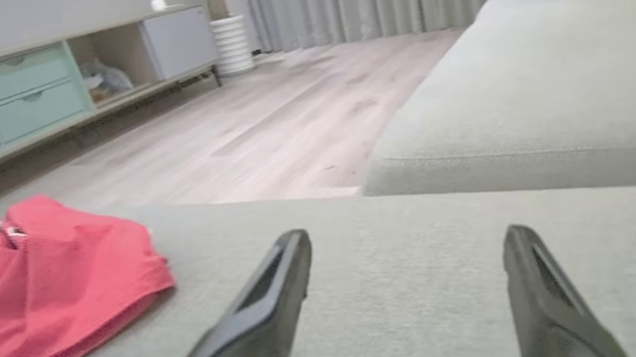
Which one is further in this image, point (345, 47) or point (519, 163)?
point (345, 47)

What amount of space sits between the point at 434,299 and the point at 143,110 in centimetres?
292.3

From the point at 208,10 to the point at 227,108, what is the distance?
1.139 meters

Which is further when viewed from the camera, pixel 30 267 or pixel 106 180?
pixel 106 180

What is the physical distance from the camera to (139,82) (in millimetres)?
2798

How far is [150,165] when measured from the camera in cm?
199.0

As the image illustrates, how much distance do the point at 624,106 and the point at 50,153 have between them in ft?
8.497

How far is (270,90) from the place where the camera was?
2768 mm

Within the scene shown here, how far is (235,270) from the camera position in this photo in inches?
14.07

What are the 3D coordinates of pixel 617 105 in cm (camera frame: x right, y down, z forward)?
(35.1, -8.8, 53.2)

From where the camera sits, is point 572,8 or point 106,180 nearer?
point 572,8

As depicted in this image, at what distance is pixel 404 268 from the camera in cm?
30.1

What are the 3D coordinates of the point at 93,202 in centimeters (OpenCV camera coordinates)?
(-73.0, 8.4, 175.2)

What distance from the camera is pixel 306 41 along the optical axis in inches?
154.89

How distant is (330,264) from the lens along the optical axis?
331mm

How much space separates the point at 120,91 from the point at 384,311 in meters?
2.698

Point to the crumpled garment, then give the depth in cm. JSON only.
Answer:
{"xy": [4, 295], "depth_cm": 35.3}

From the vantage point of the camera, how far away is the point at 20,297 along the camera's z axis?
0.356 m
